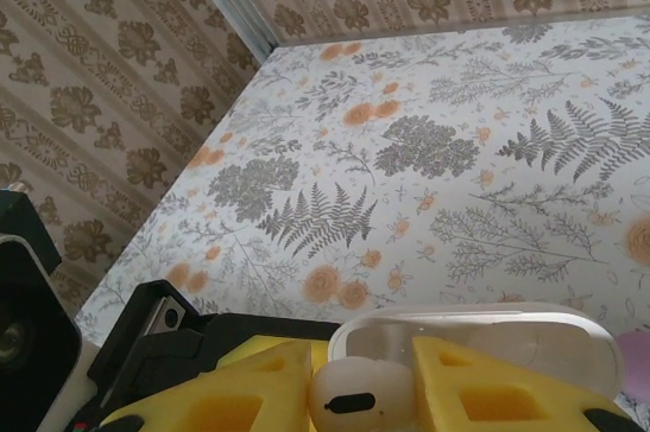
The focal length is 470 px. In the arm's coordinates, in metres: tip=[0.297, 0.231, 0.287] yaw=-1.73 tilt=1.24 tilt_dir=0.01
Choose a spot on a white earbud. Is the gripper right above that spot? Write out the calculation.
White earbud: at (352, 401)
Where the gripper would land: (361, 361)
Offset right in the image ~ 0.002 m
Offset up in the image ~ -0.010 m
Image right, in the arm's axes = (cos(yaw), sin(yaw)) = (cos(-1.73), sin(-1.73)) = (-0.159, -0.987)
Image up, in the arm's axes = (-sin(yaw), cos(yaw)) = (0.987, -0.159)
Move = offset right * image right + offset up * image up = 0.002 * (-0.159, -0.987) + (-0.010) * (0.987, -0.159) = (-0.010, 0.000) m
New position = tip + move = (0.297, 0.231) + (-0.010, 0.000) = (0.287, 0.231) m
Length of the move = sqrt((-0.010)**2 + 0.000**2) = 0.010 m
Lined up (within 0.02 m)? 0.010 < 0.02, so yes
